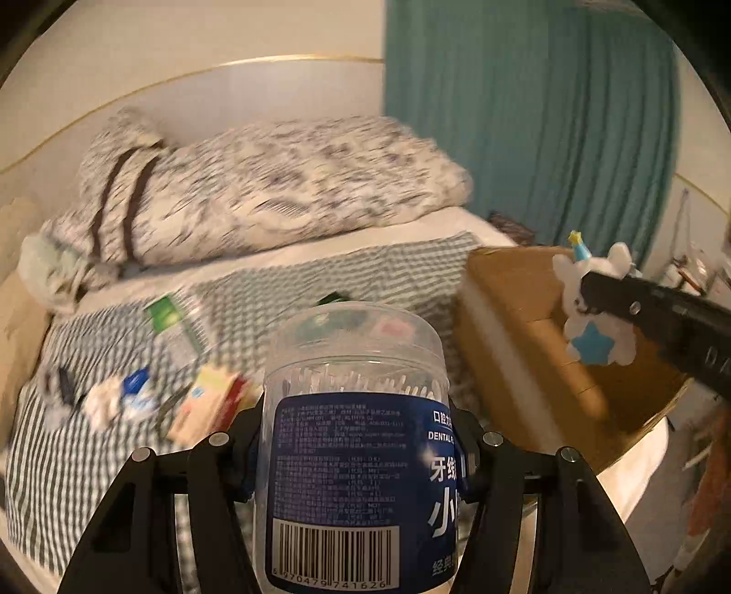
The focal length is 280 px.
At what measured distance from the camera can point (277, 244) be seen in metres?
0.591

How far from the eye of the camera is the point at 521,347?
22.2cm

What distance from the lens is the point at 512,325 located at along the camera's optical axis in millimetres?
233

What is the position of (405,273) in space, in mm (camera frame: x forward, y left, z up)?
(515, -93, 72)

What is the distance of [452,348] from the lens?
0.385m

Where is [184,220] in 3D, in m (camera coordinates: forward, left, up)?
(0.468, 0.341, 0.183)

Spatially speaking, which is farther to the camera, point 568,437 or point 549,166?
point 549,166

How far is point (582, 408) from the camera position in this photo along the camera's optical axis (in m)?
0.146

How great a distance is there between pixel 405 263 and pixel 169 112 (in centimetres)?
120.3

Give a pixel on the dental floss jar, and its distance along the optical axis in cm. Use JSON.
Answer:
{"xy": [352, 448], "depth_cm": 6.4}

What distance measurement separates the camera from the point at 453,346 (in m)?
0.390

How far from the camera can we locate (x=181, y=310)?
33.7cm

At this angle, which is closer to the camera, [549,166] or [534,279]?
[534,279]

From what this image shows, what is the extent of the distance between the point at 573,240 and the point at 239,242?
0.567m

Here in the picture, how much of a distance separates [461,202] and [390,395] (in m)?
0.910

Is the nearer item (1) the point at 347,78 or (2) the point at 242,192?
(2) the point at 242,192

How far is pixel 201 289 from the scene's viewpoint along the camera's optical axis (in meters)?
0.494

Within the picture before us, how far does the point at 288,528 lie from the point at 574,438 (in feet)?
0.697
